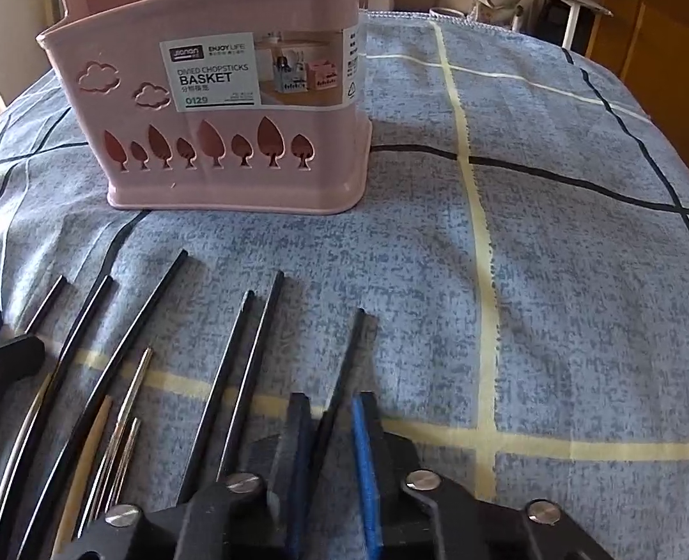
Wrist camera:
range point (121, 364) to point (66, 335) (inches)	1.5
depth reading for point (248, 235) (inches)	6.8
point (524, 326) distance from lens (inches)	5.6
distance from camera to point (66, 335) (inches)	5.5
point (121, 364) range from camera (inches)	5.3
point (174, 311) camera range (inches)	5.9
